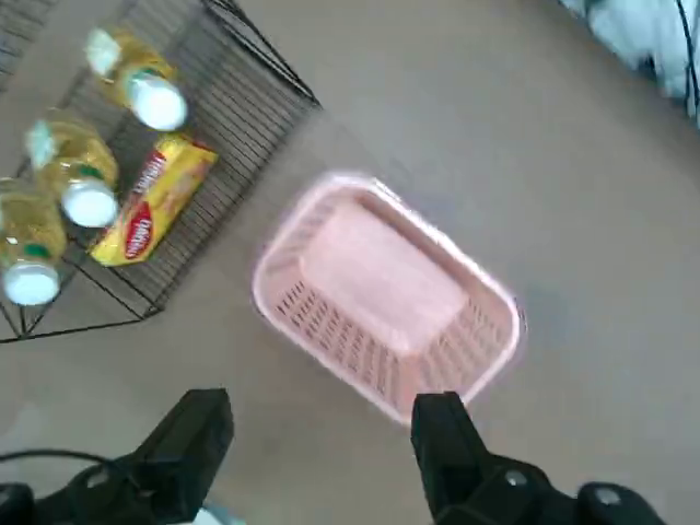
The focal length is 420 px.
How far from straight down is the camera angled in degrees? 8°.
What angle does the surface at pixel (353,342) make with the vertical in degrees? 5°.
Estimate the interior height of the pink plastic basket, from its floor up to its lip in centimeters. 17.0 cm.
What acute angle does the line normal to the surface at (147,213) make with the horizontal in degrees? 13°.
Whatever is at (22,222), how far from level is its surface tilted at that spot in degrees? 55°.
